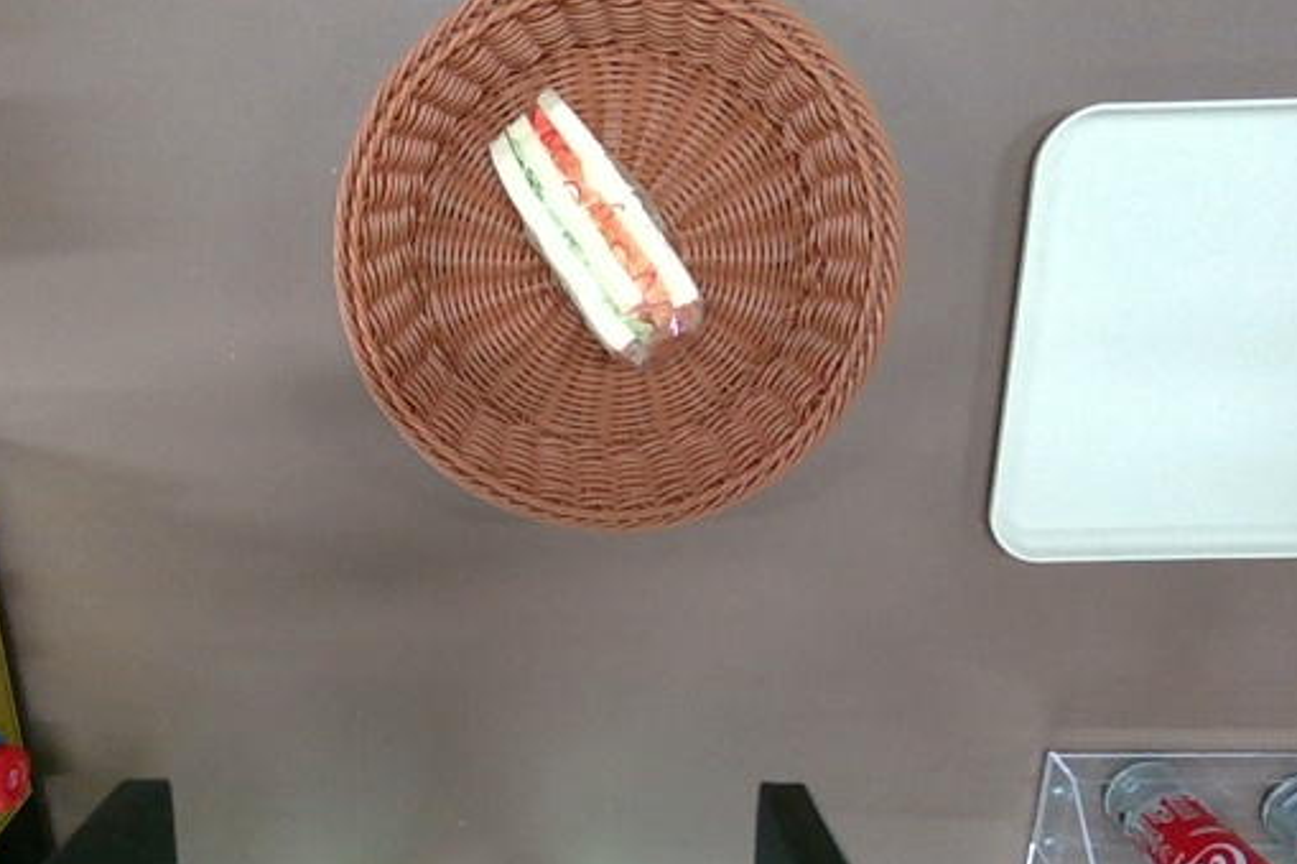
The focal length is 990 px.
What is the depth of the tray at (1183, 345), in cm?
59.0
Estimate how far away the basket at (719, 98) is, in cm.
50.8
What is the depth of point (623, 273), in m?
0.451
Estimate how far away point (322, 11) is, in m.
0.523
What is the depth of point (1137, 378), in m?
0.578
